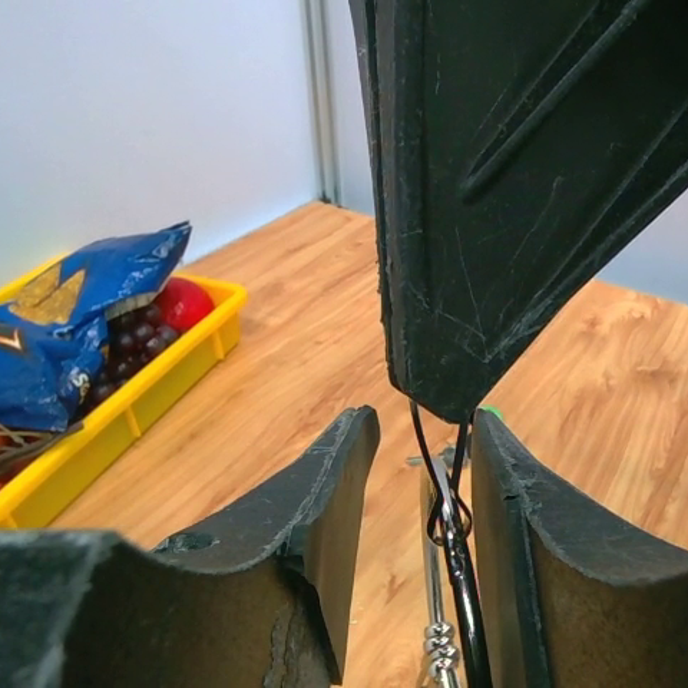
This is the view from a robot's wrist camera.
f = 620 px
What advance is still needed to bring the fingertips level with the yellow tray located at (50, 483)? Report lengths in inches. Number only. 5.2
